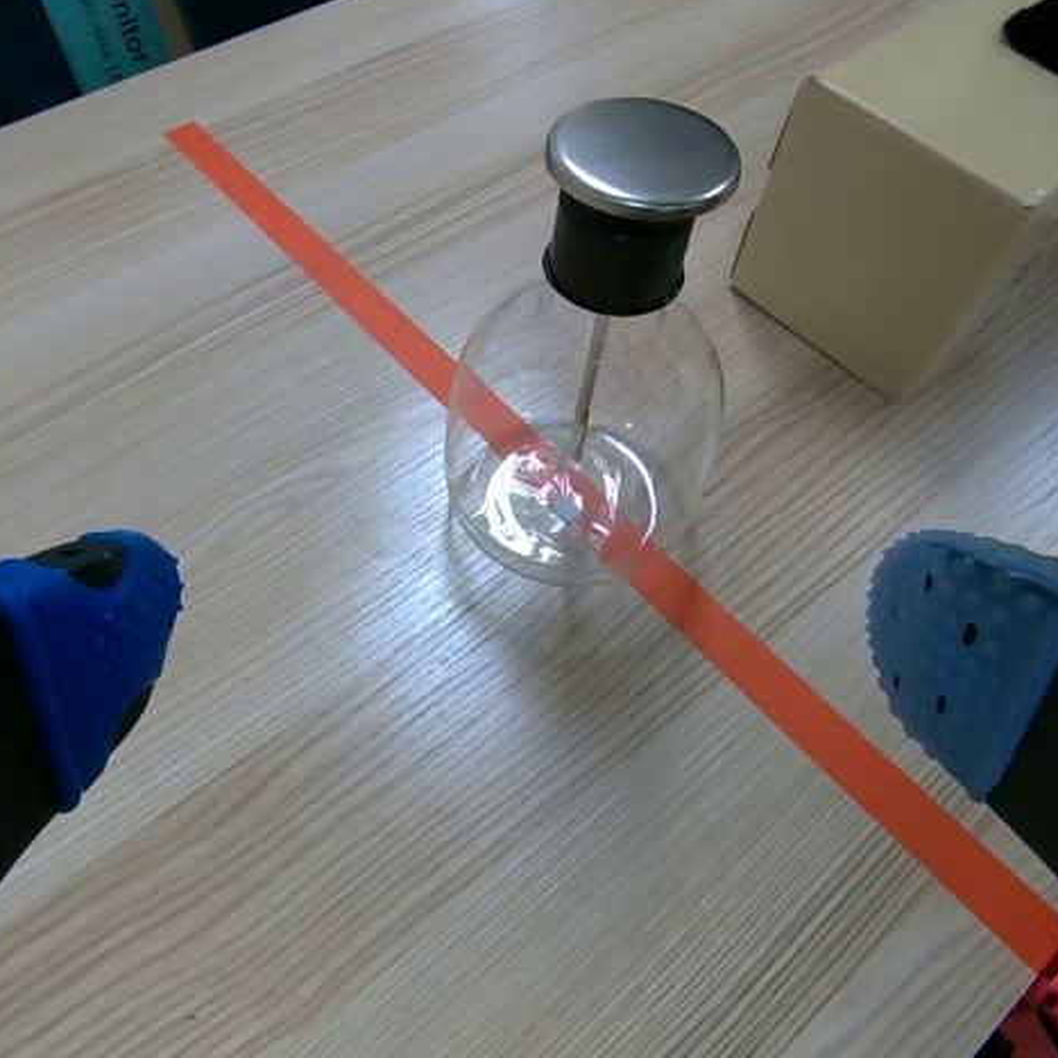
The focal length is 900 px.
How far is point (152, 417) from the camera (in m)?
0.373
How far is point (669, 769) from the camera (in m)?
0.293
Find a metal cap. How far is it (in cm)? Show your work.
Position in the image: (633, 157)
Opposite edges: (547, 159), (739, 159)
Size in pixels = 739 - 547 = 192 px
Actual size ~ 4.8 cm
Depth = focal length * actual size / size in pixels = 900 * 4.8 / 192 = 22.5 cm
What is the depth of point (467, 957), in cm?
26.2
